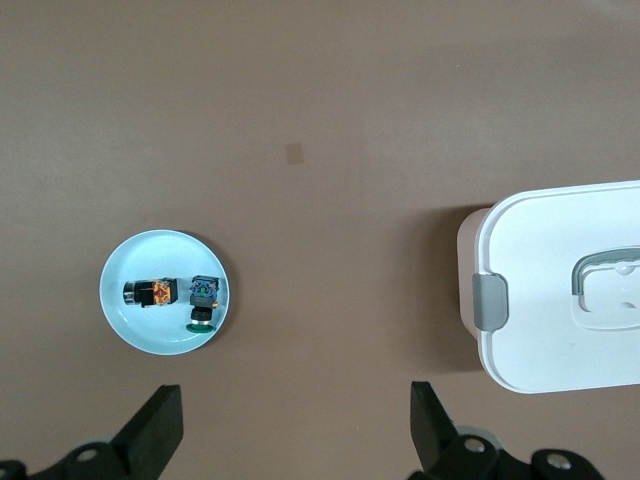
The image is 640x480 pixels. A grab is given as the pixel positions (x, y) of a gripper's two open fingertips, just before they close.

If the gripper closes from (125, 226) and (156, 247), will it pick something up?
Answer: No

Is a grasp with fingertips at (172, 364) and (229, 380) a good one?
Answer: No

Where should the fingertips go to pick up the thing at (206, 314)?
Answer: [[187, 313], [212, 343]]

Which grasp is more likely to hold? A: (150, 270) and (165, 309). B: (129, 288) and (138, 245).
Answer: A

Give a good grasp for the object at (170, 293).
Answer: [[152, 272], [156, 309]]

